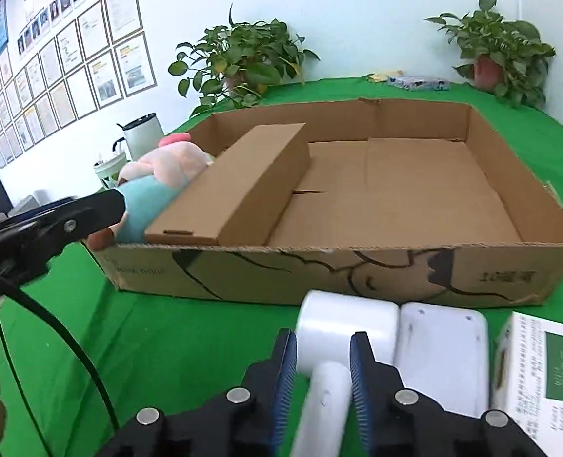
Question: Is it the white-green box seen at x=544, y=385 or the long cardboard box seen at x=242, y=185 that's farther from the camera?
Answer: long cardboard box

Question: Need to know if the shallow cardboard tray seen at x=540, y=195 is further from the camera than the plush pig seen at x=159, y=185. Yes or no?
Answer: No

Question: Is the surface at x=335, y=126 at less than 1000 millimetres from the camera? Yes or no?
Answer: Yes

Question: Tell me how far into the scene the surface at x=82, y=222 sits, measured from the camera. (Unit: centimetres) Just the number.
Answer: 13.3

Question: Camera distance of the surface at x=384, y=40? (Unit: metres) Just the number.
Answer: 0.941

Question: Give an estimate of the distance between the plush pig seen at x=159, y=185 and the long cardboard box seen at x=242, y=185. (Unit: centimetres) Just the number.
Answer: 8.3

